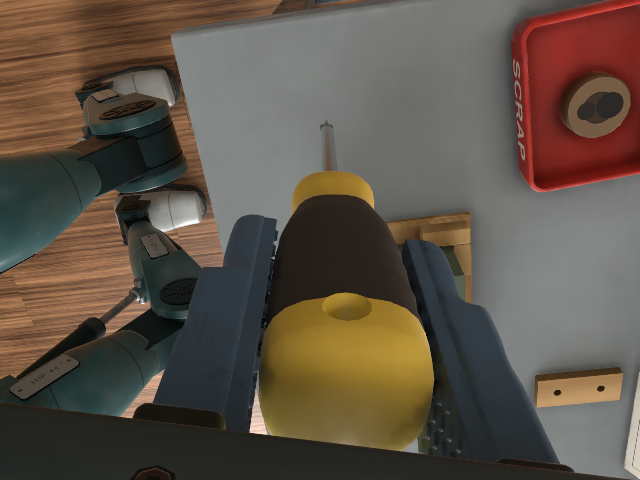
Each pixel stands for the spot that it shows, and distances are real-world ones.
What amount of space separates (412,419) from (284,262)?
43 mm

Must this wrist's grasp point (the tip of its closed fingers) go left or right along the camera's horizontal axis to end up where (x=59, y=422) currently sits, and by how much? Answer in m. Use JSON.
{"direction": "left", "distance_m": 0.032}

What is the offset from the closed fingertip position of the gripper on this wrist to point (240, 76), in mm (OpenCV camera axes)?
(-56, -112, 218)

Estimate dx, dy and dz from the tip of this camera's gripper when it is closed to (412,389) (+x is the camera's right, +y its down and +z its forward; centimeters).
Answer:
(1.2, 2.0, -5.7)

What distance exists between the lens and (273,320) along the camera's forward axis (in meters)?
0.105

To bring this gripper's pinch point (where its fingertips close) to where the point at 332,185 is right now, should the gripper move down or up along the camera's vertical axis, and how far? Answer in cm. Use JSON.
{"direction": "up", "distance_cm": 2.2}

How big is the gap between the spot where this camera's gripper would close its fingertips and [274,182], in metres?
0.259

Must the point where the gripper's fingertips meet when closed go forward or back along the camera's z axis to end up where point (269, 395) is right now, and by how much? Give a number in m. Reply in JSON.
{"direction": "back", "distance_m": 0.054}

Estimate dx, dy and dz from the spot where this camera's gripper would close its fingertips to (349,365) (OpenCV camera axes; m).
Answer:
(0.001, 0.015, -0.060)

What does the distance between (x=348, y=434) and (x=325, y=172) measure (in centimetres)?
9.6

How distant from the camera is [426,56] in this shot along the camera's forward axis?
0.364 m

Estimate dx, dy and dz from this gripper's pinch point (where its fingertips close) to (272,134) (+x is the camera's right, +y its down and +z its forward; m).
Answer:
(-0.037, -0.078, 0.236)

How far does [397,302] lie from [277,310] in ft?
0.074

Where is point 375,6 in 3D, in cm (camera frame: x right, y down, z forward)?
(3.4, -14.5, 35.1)

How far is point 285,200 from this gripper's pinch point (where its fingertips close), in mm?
262

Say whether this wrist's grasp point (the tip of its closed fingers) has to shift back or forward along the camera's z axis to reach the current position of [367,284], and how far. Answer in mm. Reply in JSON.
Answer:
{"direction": "back", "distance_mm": 44}

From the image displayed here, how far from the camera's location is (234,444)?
0.204 feet

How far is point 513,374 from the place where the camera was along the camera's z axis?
104mm

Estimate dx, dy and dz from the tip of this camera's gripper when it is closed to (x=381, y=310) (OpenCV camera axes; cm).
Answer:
(0.7, 0.7, -5.2)

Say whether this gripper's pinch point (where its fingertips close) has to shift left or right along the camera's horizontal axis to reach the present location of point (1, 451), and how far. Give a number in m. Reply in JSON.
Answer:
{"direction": "left", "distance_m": 0.036}
